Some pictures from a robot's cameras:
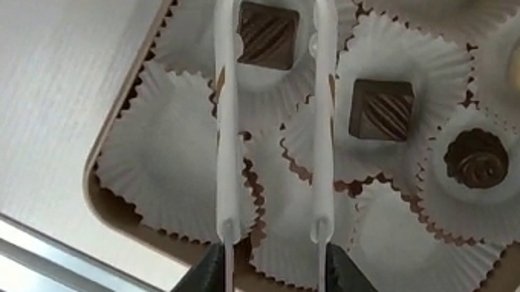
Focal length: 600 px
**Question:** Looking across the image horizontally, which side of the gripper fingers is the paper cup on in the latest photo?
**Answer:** left

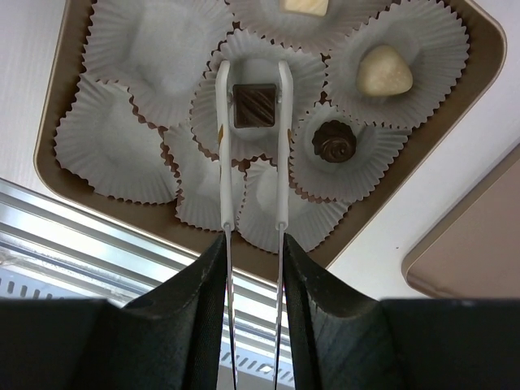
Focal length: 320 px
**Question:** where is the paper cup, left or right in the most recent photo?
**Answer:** right

